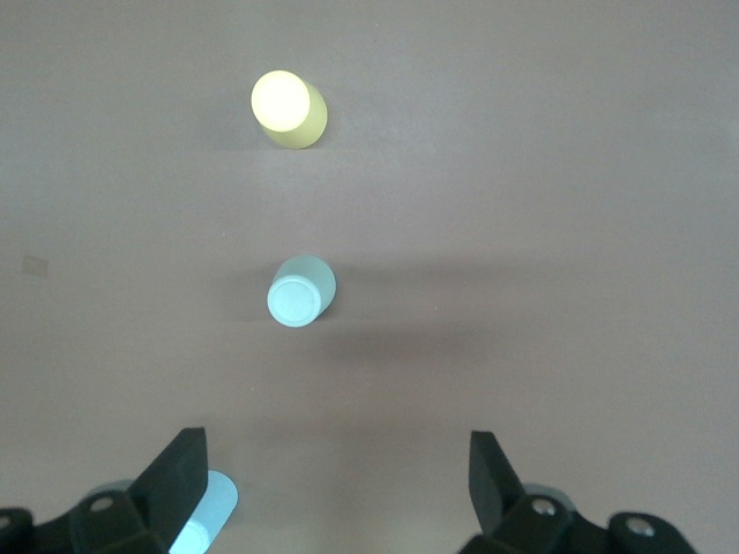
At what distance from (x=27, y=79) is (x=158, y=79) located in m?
0.149

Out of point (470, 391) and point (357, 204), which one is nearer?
point (357, 204)

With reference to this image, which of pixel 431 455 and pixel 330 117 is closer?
pixel 330 117

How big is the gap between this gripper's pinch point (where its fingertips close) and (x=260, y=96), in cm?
36.1

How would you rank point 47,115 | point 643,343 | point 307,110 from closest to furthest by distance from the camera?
1. point 307,110
2. point 47,115
3. point 643,343

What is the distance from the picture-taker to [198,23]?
49.0 cm

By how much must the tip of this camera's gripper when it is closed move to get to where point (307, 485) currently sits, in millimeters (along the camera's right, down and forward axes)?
(-77, 220, 437)

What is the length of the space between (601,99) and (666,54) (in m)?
0.084

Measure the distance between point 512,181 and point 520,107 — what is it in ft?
0.272

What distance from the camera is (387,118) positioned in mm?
509

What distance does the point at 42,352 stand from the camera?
565 millimetres

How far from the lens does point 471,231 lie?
53.4 centimetres

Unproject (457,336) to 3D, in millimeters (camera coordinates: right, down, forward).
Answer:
(107, 72, 559)

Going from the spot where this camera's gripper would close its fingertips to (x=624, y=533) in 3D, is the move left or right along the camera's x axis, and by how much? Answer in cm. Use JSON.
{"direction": "right", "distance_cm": 6.4}

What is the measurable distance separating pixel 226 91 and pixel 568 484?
65.9cm

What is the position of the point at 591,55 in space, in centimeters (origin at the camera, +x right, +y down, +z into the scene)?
(24.6, -25.0, 49.6)

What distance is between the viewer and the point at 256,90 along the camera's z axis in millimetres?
423

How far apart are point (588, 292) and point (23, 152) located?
0.694m

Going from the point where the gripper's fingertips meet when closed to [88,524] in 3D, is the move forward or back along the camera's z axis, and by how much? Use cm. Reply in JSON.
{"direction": "back", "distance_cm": 6.5}

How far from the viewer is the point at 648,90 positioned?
50.3 centimetres

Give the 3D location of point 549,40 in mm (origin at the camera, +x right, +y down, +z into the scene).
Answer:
(197, -265, 493)

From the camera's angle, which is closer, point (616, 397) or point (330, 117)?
point (330, 117)

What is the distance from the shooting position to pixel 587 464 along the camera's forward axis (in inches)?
23.34

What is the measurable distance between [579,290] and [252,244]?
40.3 cm

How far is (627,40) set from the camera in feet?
1.617

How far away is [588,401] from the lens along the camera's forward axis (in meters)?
0.575

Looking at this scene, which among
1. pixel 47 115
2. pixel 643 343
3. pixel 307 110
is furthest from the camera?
pixel 643 343
